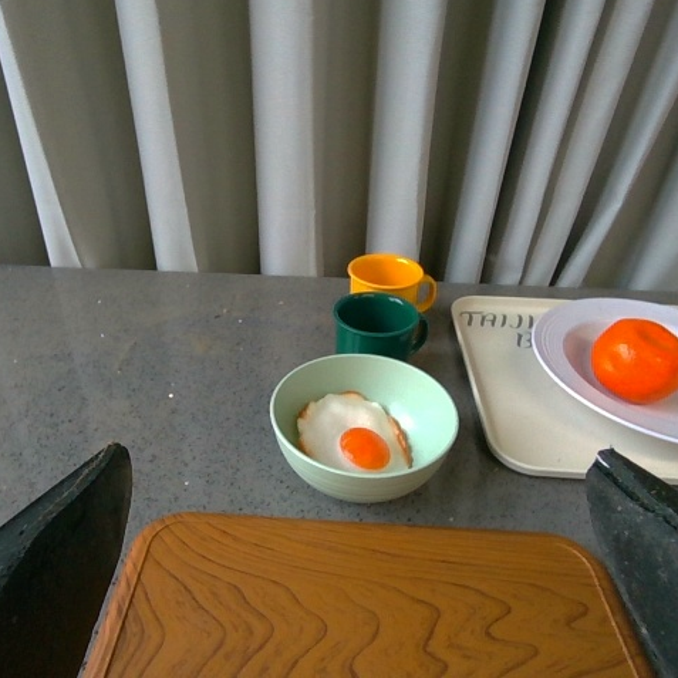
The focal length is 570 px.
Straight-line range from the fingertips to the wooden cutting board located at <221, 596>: 259 millimeters.
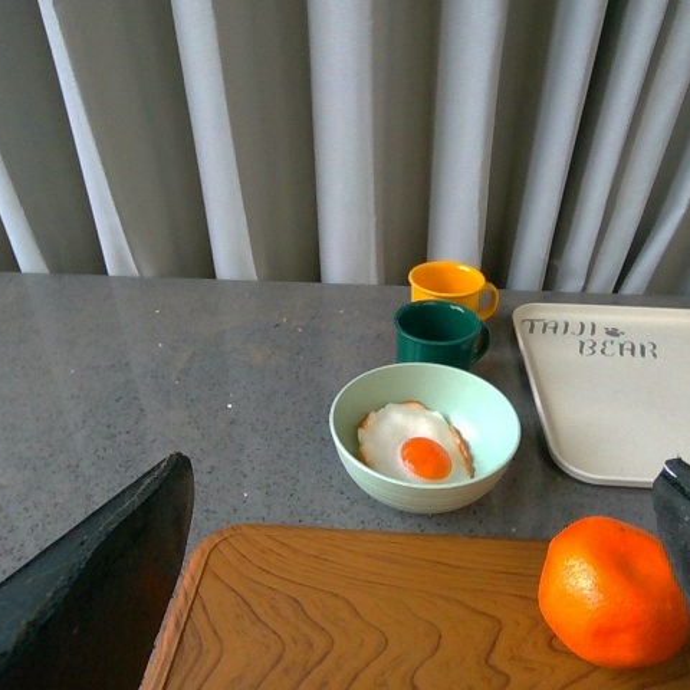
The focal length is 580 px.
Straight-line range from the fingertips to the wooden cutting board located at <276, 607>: 259 millimeters.
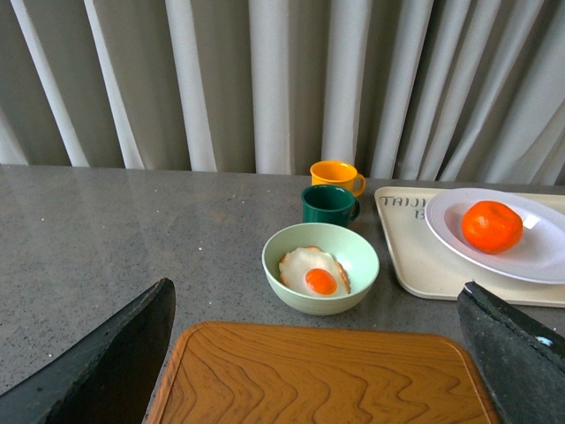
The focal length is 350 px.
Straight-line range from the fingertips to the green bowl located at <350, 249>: 350 millimeters.
